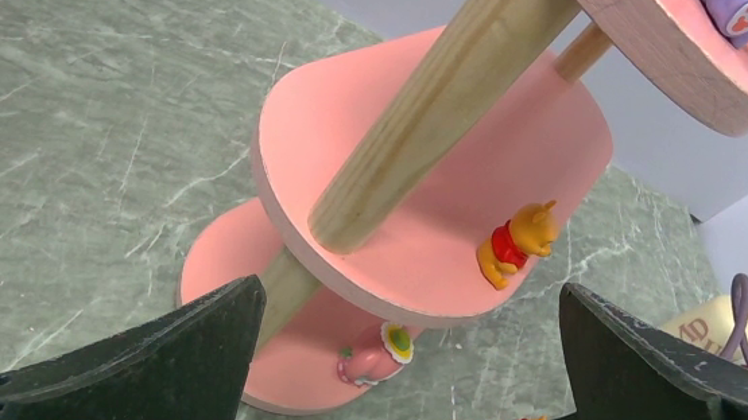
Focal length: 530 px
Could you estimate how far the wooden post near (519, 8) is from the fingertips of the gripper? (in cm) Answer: 9.0
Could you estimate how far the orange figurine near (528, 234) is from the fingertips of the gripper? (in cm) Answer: 13.9
